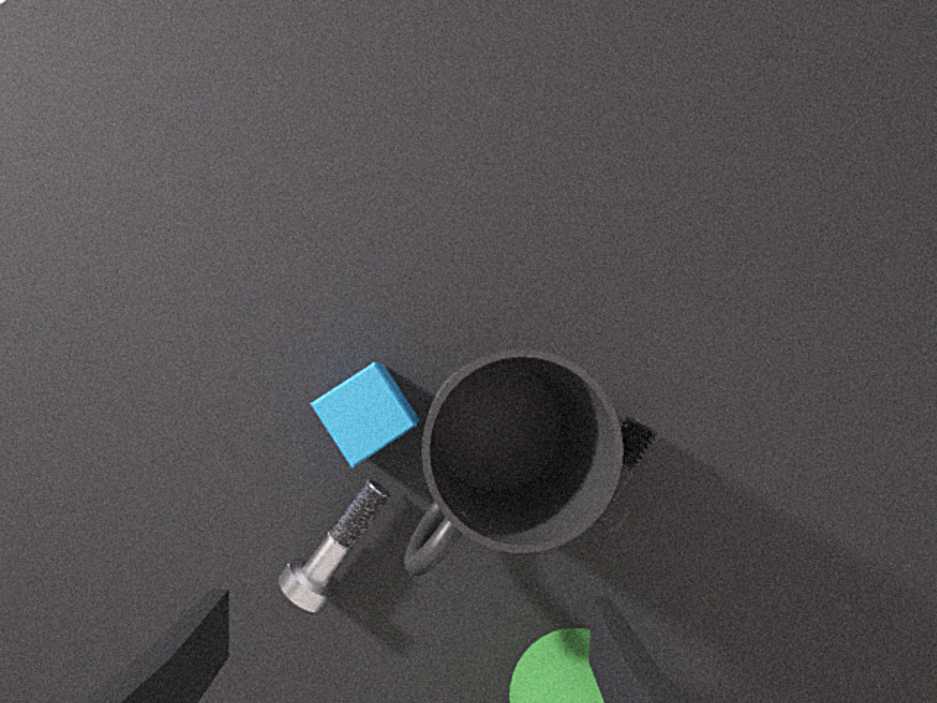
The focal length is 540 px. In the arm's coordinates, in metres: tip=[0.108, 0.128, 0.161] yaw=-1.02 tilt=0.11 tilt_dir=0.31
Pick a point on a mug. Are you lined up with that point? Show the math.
Mug: pixel (516, 457)
Where the gripper would land: (427, 491)
Gap right in the picture ≈ 0.050 m
Gap up in the picture ≈ 0.021 m
Picture right, in the arm's axes = (cos(yaw), sin(yaw)) = (cos(-1.02), sin(-1.02)) = (0.523, -0.852)
Picture up, in the arm's axes = (-sin(yaw), cos(yaw)) = (0.852, 0.523)
Move = gap right × picture right + gap up × picture up = 0.050 × (0.523, -0.852) + 0.021 × (0.852, 0.523) = (0.044, -0.032) m
Goal = tip + move = (0.108, 0.128) + (0.044, -0.032) = (0.152, 0.096) m
Distance to move = √(0.044² + (-0.032)²) = 0.054 m
Lined up (within 0.02 m)? 0.054 ≥ 0.02, so no
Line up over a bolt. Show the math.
Bolt: pixel (316, 573)
Where the gripper would land: (427, 491)
Gap right in the picture ≈ -0.055 m
Gap up in the picture ≈ -0.039 m
Picture right, in the arm's axes = (cos(yaw), sin(yaw)) = (cos(-1.02), sin(-1.02)) = (0.523, -0.852)
Picture up, in the arm's axes = (-sin(yaw), cos(yaw)) = (0.852, 0.523)
Move = gap right × picture right + gap up × picture up = -0.055 × (0.523, -0.852) + (-0.039) × (0.852, 0.523) = (-0.062, 0.026) m
Goal = tip + move = (0.108, 0.128) + (-0.062, 0.026) = (0.046, 0.154) m
Distance to move = √((-0.062)² + 0.026²) = 0.067 m
Lined up before the move (within 0.02 m)? 0.067 ≥ 0.02, so no
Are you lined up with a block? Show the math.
Block: pixel (365, 413)
Where the gripper would land: (427, 491)
Gap right in the picture ≈ -0.031 m
Gap up in the picture ≈ 0.046 m
Picture right, in the arm's axes = (cos(yaw), sin(yaw)) = (cos(-1.02), sin(-1.02)) = (0.523, -0.852)
Picture up, in the arm's axes = (-sin(yaw), cos(yaw)) = (0.852, 0.523)
Move = gap right × picture right + gap up × picture up = -0.031 × (0.523, -0.852) + 0.046 × (0.852, 0.523) = (0.023, 0.050) m
Goal = tip + move = (0.108, 0.128) + (0.023, 0.050) = (0.131, 0.178) m
Distance to move = √(0.023² + 0.050²) = 0.055 m
Lined up (within 0.02 m)? 0.055 ≥ 0.02, so no
